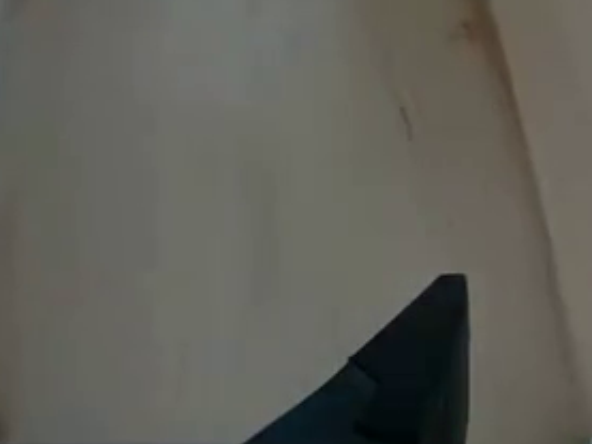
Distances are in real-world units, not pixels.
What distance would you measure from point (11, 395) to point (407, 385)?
0.402 feet

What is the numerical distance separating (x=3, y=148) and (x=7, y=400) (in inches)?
2.51

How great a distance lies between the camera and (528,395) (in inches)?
6.00

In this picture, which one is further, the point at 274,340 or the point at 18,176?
the point at 18,176

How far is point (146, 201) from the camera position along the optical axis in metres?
0.184

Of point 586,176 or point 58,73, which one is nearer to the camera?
point 586,176

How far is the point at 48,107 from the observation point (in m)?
0.198

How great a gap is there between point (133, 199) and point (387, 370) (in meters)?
0.123

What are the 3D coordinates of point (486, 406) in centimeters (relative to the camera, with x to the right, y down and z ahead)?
(4.2, 4.1, 15.3)

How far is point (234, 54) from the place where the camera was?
20.0cm

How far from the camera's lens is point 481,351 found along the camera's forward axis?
15.8 centimetres

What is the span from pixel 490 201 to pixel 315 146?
0.048 m

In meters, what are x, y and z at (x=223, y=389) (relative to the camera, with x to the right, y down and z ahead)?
(-0.015, 0.037, 0.163)

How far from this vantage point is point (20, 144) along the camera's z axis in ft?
0.639

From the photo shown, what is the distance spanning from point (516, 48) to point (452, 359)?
138mm

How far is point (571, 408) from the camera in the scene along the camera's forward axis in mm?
150

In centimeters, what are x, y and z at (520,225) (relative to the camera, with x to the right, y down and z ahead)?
(5.6, 0.1, 16.9)

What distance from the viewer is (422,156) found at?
0.590 feet

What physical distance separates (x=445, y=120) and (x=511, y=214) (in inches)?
1.27

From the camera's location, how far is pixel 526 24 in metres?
0.194

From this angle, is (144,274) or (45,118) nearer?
(144,274)
